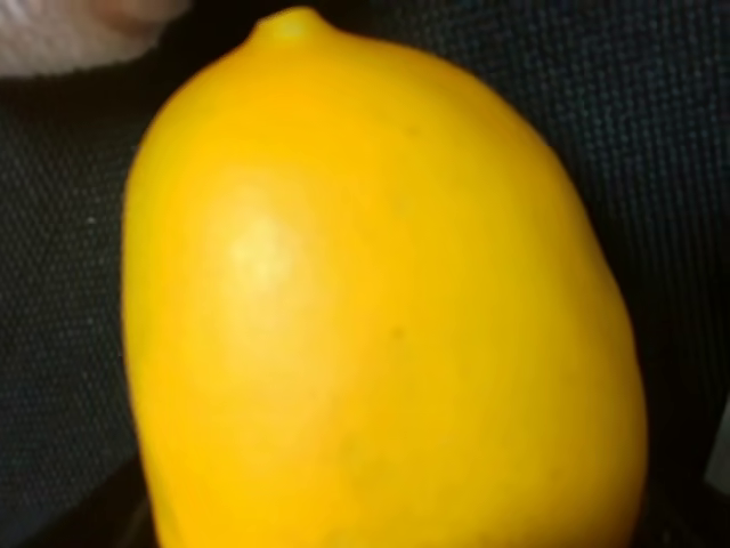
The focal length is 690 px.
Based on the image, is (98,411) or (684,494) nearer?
(684,494)

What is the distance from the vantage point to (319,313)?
7.1cm

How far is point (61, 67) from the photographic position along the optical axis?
0.089 metres

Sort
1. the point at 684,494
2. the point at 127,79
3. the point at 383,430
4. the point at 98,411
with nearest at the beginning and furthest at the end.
the point at 383,430 < the point at 684,494 < the point at 127,79 < the point at 98,411

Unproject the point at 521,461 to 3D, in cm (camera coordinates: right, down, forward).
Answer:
(1.6, 2.0, 7.3)

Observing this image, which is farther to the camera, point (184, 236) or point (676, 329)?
point (676, 329)

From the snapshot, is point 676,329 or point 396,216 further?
point 676,329

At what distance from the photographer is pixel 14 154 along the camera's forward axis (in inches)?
5.11

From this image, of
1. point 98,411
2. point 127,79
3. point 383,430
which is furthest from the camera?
point 98,411

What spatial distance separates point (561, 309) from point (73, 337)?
0.342 ft

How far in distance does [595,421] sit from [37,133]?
0.108 meters

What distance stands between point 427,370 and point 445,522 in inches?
0.62

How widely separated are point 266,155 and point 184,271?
15 millimetres

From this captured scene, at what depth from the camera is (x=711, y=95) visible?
0.114m

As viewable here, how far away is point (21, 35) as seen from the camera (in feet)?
0.261

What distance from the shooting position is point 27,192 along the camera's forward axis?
0.132 m

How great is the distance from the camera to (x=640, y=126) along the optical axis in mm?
117

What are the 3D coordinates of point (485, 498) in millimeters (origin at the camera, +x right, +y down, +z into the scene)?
(12, 23, 73)

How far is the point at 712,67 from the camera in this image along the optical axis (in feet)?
0.371

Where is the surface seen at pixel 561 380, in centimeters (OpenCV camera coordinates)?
(2.1, 1.1, 7.5)

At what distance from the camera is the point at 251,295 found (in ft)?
0.234

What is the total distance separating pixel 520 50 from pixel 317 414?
74 millimetres

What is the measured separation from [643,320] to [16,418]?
0.129 m
